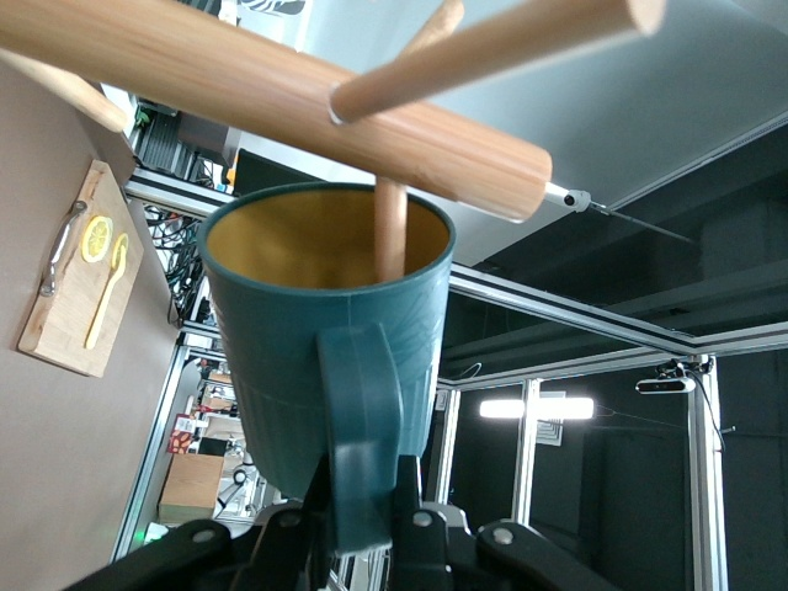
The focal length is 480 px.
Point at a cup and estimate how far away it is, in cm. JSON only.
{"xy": [333, 350], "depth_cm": 11.7}
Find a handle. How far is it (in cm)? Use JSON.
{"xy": [47, 288], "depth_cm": 52.0}
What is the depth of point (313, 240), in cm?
17.8
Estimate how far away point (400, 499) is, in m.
0.130
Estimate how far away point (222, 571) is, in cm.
10.5
